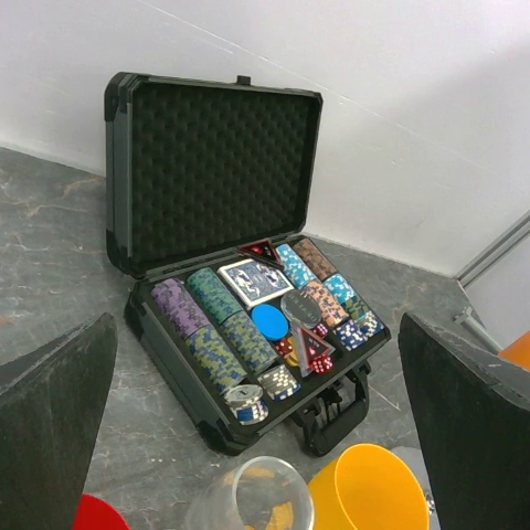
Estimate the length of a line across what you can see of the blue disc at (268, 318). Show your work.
Physical span ≈ 4.8 cm
Edges: (259, 305), (282, 337)
Span in the image = √((282 − 259)² + (337 − 305)²) = 39 px
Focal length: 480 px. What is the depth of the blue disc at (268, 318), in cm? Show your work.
Depth = focal length × physical span ÷ span in the image = 480 × 4.8 ÷ 39 = 59.1 cm
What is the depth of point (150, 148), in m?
0.498
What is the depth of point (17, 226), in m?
0.554
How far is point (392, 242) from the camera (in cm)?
96.4
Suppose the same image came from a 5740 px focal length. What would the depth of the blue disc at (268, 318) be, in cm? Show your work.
Depth = focal length × physical span ÷ span in the image = 5740 × 4.8 ÷ 39 = 706.5 cm
